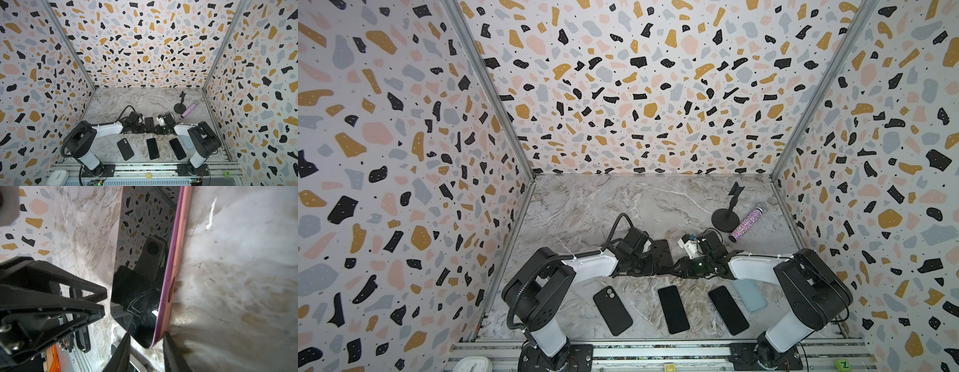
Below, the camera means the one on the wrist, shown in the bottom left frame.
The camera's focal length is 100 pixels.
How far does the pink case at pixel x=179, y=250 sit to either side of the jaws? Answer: right by 2.6 cm
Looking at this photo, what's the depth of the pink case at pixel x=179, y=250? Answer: approximately 8.1 cm
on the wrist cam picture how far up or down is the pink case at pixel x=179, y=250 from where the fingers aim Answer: up by 6.9 cm
